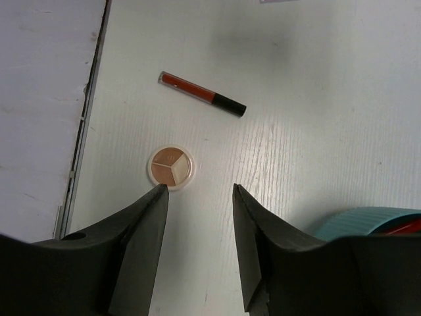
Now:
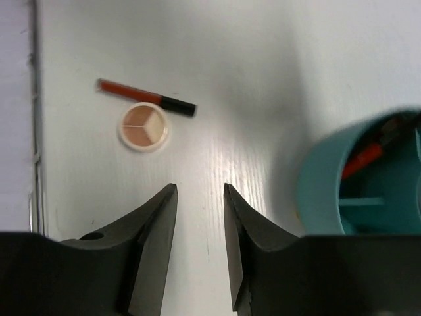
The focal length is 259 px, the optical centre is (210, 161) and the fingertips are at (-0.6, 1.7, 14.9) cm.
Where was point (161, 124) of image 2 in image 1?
[187, 168]
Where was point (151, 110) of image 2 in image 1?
[180, 153]
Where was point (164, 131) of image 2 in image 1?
[189, 175]
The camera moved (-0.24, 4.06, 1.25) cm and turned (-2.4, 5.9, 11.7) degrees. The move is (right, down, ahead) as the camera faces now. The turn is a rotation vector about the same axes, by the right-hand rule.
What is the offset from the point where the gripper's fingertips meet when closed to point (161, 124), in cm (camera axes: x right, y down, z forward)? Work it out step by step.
Match in image 1: (187, 168)
Lens distortion: small
With the camera's turn undone = (187, 168) rotated by (2.4, -5.9, -11.7) degrees = (161, 165)
Disparity in y = 165 - 124 = 41 px
Pixels from centre = 165 - 161 = 4 px
Depth = (focal length · move down - pixels from centre · move ahead) / disparity = (259 · 4.06 - 4 · 1.25) / 41 = (1051.54 - 5) / 41 = 1046.54 / 41 = 25.5 cm
Right of the camera = (x - centre x) · depth / focal length = (161 - 210) · 25.5 / 259 = -4.8 cm
Down from the camera = (y - centre y) · depth / focal length = (124 - 161) · 25.5 / 259 = -3.6 cm
Offset = (right, down, depth) - fingertips = (-4.8, -3.6, 25.5) - (-0.6, 1.7, 14.9) = (-4.2, -5.3, 10.6) cm
Between the fingers? no
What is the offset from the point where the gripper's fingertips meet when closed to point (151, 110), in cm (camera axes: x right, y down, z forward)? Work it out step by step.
Match in image 1: (180, 153)
Lens distortion: small
With the camera's turn undone = (180, 153) rotated by (2.4, -5.9, -11.7) degrees = (151, 151)
Disparity in y = 151 - 110 = 41 px
Pixels from centre = 151 - 161 = -10 px
Depth = (focal length · move down - pixels from centre · move ahead) / disparity = (259 · 4.06 - (-10) · 1.25) / 41 = (1051.54 - (-12.5)) / 41 = 1064.04 / 41 = 26.0 cm
Right of the camera = (x - centre x) · depth / focal length = (151 - 210) · 26.0 / 259 = -5.9 cm
Down from the camera = (y - centre y) · depth / focal length = (110 - 161) · 26.0 / 259 = -5.1 cm
Offset = (right, down, depth) - fingertips = (-5.9, -5.1, 26.0) - (-0.6, 1.7, 14.9) = (-5.3, -6.8, 11.1) cm
Between the fingers? no
